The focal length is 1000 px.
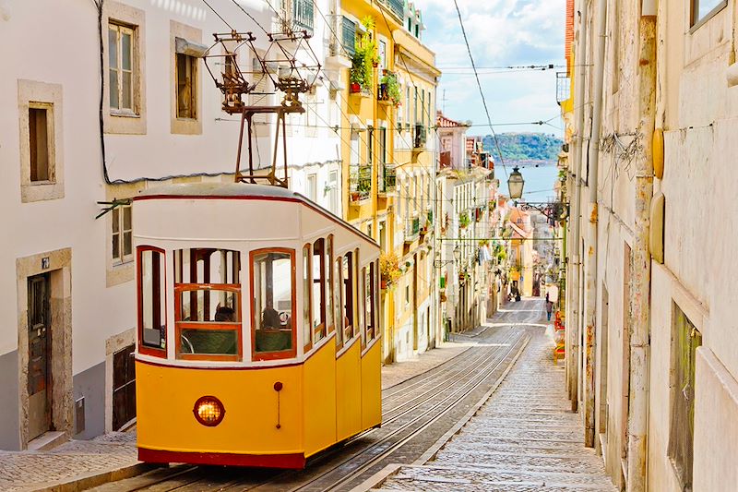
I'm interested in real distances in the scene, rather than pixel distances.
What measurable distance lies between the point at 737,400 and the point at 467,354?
30.4 meters

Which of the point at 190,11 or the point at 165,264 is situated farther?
the point at 190,11

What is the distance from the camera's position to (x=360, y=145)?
28.3 m

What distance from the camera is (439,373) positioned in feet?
87.5

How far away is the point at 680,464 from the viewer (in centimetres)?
561

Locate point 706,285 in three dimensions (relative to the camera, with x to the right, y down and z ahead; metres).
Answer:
(1.67, 0.20, 4.93)

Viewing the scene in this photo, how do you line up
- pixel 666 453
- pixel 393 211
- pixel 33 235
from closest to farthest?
pixel 666 453 → pixel 33 235 → pixel 393 211

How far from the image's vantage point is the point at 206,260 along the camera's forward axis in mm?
8625

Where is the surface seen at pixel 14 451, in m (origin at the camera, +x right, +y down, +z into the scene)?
(-3.40, 1.97, 9.53)

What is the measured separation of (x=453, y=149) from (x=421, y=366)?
27.1m

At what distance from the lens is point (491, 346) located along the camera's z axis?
3806 cm

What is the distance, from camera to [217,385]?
27.8 feet

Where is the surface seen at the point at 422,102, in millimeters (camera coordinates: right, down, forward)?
(2009, -5416, 37688)

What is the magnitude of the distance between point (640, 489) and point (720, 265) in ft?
10.2

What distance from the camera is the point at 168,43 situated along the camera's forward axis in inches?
563

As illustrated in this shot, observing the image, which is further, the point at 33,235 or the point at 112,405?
the point at 112,405

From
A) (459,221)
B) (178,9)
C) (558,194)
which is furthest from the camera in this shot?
(459,221)

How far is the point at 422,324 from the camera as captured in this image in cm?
3669

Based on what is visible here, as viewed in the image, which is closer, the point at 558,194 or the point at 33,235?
the point at 33,235

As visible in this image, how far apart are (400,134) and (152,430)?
82.7ft

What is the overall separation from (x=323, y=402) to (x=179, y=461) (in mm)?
1462

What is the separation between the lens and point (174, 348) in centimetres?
855

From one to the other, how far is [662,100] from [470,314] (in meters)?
46.6
